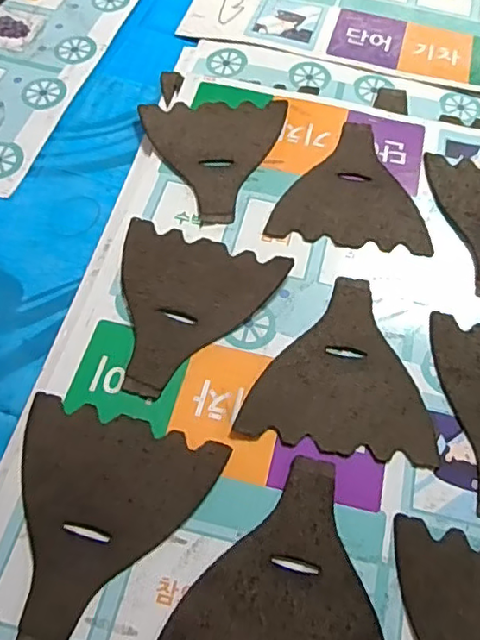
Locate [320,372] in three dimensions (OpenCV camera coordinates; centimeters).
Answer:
(5.7, 3.6, 40.5)

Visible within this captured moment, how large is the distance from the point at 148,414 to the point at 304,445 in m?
0.104

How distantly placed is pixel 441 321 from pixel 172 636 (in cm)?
26.7

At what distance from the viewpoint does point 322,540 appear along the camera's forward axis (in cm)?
35.7

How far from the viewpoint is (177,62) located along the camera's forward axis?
559 millimetres

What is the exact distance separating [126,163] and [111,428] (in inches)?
9.30

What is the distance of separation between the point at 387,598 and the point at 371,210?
0.279 metres

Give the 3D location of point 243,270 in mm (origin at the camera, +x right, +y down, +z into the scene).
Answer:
(3, -39, 442)

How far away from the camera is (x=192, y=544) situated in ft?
1.176

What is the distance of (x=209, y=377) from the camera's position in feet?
1.332

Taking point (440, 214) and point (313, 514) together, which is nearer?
point (313, 514)

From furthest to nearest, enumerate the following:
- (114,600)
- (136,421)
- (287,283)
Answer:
(287,283) > (136,421) > (114,600)

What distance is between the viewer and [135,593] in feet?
1.135

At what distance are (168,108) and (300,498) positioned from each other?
0.360m

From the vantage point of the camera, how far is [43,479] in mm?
375

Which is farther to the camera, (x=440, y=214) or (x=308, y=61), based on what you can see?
(x=308, y=61)

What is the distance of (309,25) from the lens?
57.2 centimetres

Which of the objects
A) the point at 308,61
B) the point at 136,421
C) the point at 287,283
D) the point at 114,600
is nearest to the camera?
the point at 114,600

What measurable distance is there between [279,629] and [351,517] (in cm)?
7.4

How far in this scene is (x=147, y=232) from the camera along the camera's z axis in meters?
0.460

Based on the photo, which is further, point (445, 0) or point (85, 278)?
point (445, 0)

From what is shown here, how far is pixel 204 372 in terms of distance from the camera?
0.408 m

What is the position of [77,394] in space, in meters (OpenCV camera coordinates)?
(-0.108, 0.049, 0.399)
